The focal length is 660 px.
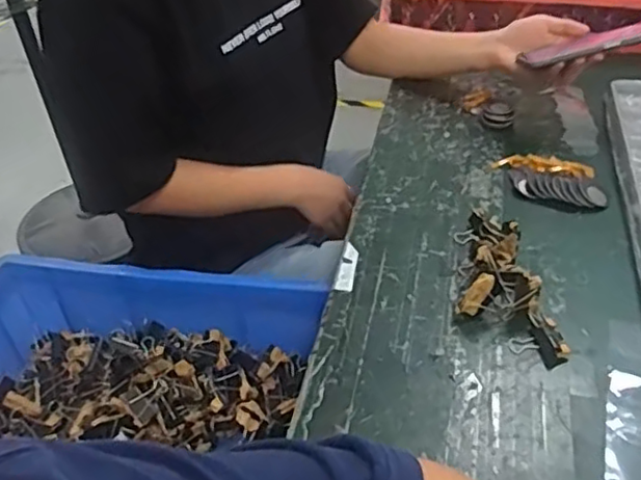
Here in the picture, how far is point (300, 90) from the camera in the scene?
0.898 m

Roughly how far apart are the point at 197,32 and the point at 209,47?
0.065 ft

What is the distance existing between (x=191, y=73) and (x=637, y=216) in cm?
51.8

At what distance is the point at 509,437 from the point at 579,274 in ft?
0.699

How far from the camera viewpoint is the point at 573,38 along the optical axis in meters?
0.869

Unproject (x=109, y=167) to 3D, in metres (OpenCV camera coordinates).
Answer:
(-0.243, -0.083, 0.773)

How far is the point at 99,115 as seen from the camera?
0.756 m

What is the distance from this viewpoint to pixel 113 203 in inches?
31.02

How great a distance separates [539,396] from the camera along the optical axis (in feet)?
1.785

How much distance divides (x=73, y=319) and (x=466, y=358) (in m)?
0.504

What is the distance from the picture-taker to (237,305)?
797 mm

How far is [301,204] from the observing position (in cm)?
89.3

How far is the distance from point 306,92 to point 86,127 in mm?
301

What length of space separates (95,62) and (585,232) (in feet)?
1.846

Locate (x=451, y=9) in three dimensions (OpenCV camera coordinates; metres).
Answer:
(0.205, -0.359, 1.030)

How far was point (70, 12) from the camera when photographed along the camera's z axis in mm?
707

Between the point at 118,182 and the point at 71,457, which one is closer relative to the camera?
the point at 71,457

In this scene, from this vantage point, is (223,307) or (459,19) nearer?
(223,307)

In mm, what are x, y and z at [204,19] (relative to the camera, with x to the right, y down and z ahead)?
(-131, -249, 755)

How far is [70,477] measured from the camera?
0.738 feet

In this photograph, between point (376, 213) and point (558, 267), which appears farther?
point (376, 213)

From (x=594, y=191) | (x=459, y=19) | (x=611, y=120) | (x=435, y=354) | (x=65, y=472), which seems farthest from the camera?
(x=459, y=19)

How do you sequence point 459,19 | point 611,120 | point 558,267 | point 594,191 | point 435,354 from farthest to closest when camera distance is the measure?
1. point 459,19
2. point 611,120
3. point 594,191
4. point 558,267
5. point 435,354
